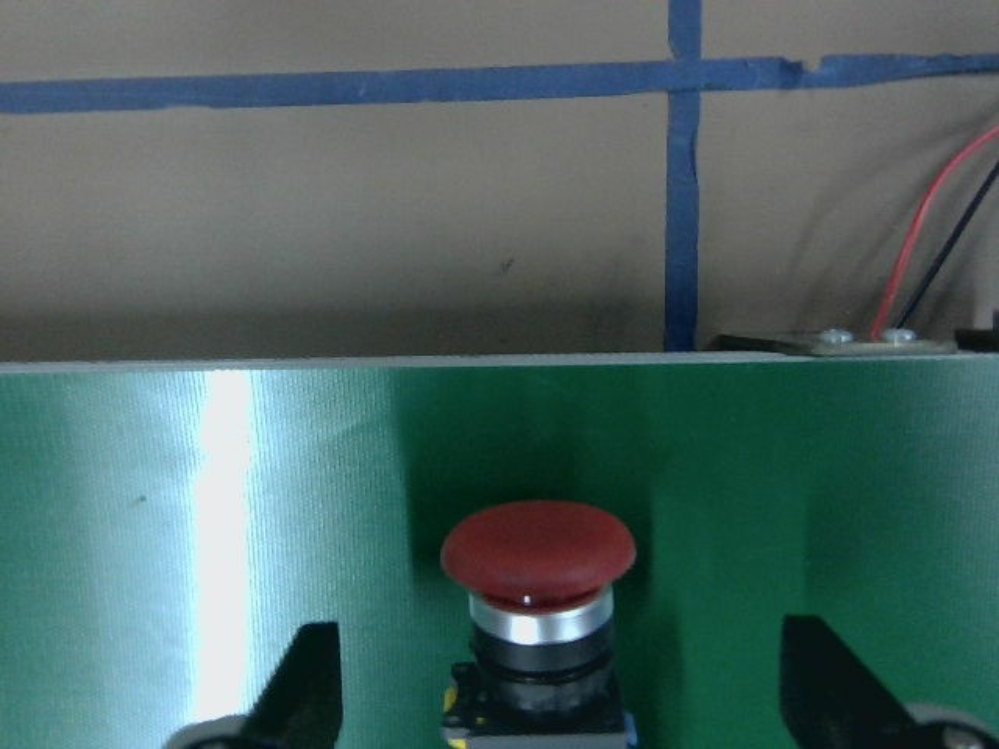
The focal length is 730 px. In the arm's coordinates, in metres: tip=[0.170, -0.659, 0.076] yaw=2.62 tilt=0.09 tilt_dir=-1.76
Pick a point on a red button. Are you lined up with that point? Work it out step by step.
Red button: pixel (547, 553)
Going straight down, the gripper lands at: (556, 635)
Gap right in the image ≈ -0.002 m
Gap up in the image ≈ 0.021 m
Image right, in the arm's axes = (cos(yaw), sin(yaw)) = (cos(2.62), sin(2.62)) = (-0.867, 0.498)
Image up, in the arm's axes = (-sin(yaw), cos(yaw)) = (-0.498, -0.867)
Move = gap right · image right + gap up · image up = -0.002 · (-0.867, 0.498) + 0.021 · (-0.498, -0.867) = (-0.009, -0.019) m
Target = tip + move = (0.170, -0.659) + (-0.009, -0.019) = (0.161, -0.678) m
Length of the move = √((-0.009)² + (-0.019)²) = 0.021 m
Lined up (within 0.02 m)? 0.021 ≥ 0.02, so no
